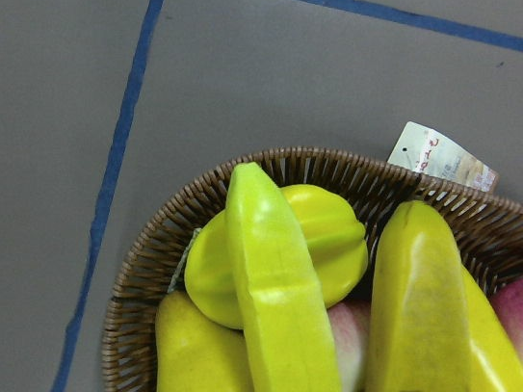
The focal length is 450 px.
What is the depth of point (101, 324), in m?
0.29
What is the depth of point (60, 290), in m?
0.29
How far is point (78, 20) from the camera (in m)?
0.30
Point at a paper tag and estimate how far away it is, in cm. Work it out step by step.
Pixel: (423, 150)
Opposite edges: (397, 141), (497, 175)
Size in pixels = √((497 − 397)² + (175 − 141)²) = 106 px
Physical size ≈ 7.3 cm
Distance from the camera = focal length × physical size / size in pixels = 450 × 7.3 / 106 = 31.0 cm
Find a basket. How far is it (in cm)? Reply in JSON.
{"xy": [485, 222], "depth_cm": 27.0}
